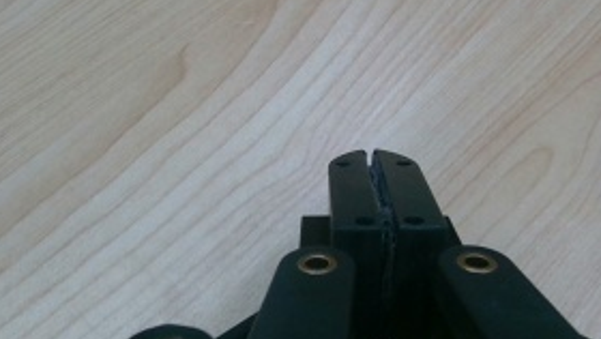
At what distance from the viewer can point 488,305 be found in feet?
0.207

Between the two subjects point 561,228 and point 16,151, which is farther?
point 16,151

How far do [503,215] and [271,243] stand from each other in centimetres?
7.2

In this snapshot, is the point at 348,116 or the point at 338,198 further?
the point at 348,116

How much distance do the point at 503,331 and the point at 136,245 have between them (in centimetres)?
12.0

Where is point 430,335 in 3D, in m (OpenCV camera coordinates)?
(0.024, 0.031, 0.082)

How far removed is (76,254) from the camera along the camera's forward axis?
151 mm

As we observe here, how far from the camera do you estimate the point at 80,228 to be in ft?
0.511

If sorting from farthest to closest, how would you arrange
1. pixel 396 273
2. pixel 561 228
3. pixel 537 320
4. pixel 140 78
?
pixel 140 78 → pixel 561 228 → pixel 396 273 → pixel 537 320

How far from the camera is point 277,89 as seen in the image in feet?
0.580

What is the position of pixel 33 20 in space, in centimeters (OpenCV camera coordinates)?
(-11.4, -6.4, 21.3)

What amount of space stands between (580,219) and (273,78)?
0.116 metres

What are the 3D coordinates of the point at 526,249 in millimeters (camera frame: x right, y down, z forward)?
(67, 24, 132)

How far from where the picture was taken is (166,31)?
0.655ft

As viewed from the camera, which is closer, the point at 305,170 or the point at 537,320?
the point at 537,320

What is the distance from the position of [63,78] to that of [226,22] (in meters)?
0.068

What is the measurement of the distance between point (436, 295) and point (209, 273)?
0.274ft

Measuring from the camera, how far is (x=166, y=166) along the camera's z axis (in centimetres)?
16.4

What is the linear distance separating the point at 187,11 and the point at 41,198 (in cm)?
9.5

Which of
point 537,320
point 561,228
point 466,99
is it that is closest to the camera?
point 537,320

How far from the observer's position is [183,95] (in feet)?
0.591

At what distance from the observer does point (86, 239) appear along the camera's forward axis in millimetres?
153

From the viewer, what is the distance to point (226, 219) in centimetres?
15.1
